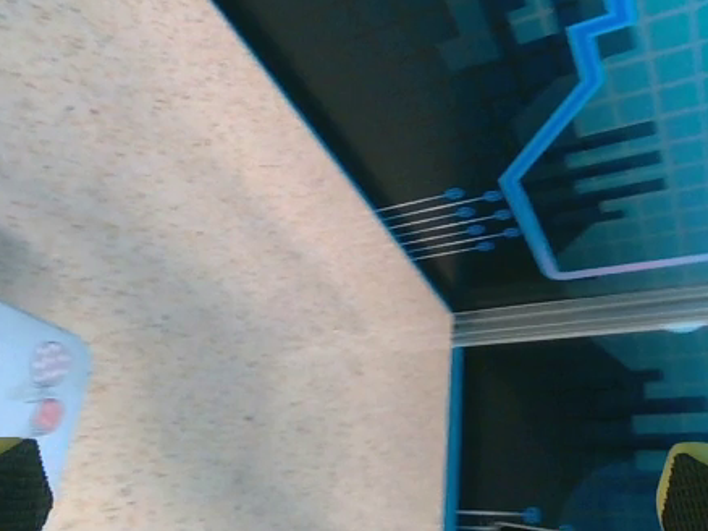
[INFO] the point at (49, 384) z-depth: 23.9 centimetres
[INFO] the point at (186, 174) depth from viewpoint: 44.1 centimetres
[INFO] the point at (419, 76) z distance from camera: 57.4 centimetres
[INFO] the point at (476, 308) depth estimate: 92.3 centimetres
[INFO] further back: the point at (303, 468) or the point at (463, 293): the point at (463, 293)
